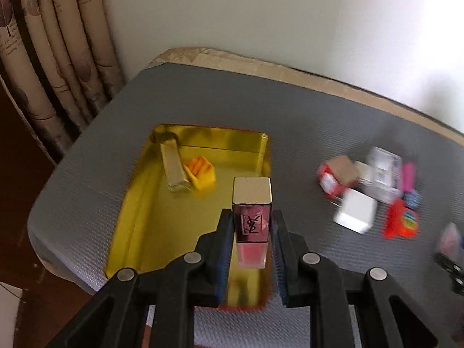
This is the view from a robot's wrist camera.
Out of the open gold-lined toffee tin seen at (147, 213) and the small pink cosmetic bottle seen at (252, 191), which one is the farther away? Reply in plain English.
Answer:
The open gold-lined toffee tin sits farther back.
How far is the yellow-orange block seen at (200, 174) to the small pink cosmetic bottle seen at (252, 191)? Reply in plain English.
Answer:
About 19.7 centimeters.
Would you mind estimating how wide the yellow-orange block seen at (200, 174) is? Reply in plain English.
Answer:
3.8 centimeters, roughly.
